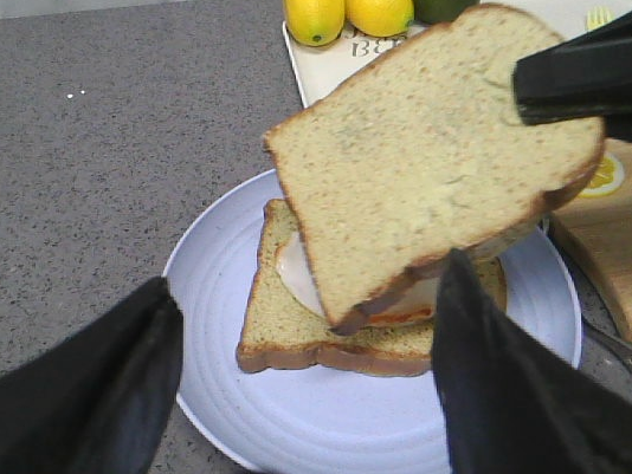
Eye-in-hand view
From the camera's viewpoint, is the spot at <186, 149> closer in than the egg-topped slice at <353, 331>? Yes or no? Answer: no
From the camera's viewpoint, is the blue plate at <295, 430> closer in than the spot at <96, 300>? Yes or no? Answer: yes
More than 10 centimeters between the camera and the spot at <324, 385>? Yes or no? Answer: yes
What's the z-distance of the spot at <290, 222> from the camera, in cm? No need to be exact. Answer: 36 centimeters
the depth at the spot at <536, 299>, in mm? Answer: 328 millimeters
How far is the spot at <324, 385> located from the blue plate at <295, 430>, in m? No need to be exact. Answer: 0.03 meters
